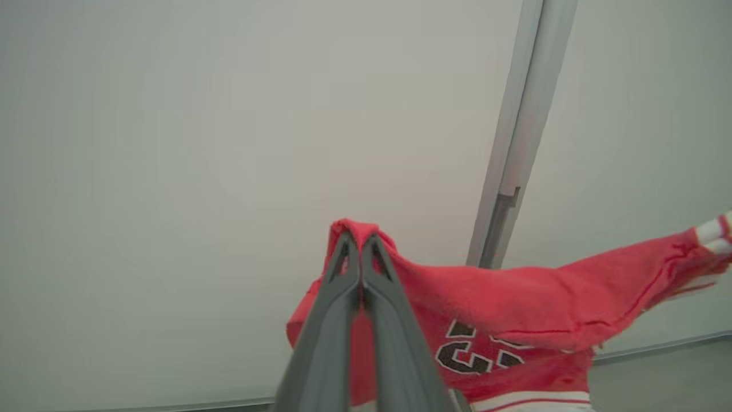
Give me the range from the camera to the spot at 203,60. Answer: 0.273 meters.
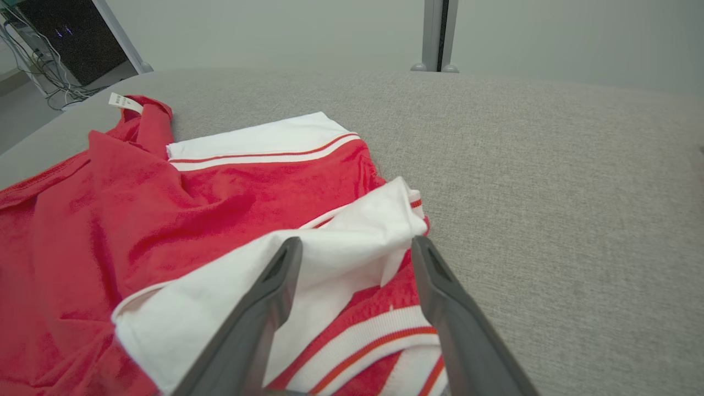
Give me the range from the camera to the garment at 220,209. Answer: 0.175 meters.
